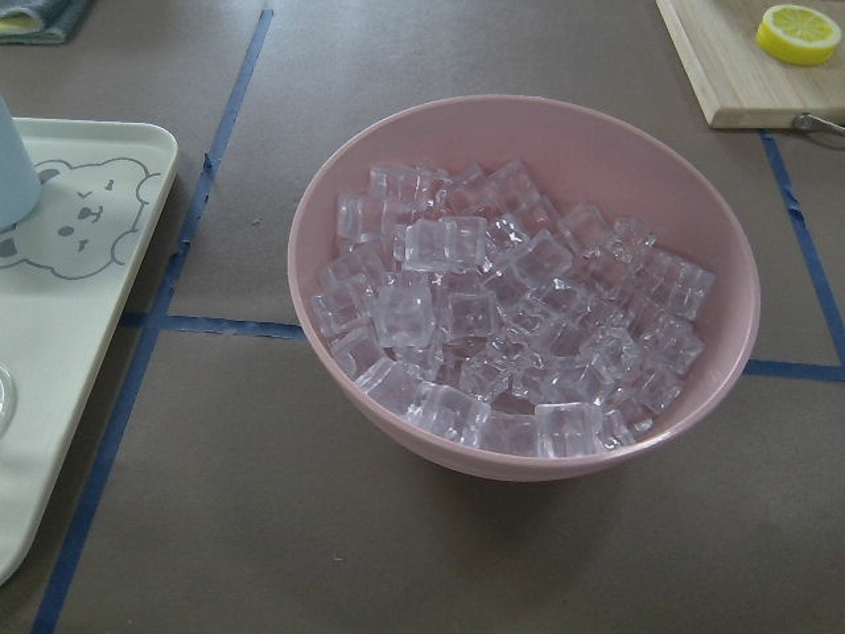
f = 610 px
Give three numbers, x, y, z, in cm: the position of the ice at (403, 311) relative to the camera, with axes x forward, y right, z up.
[28.9, -0.9, 0.5]
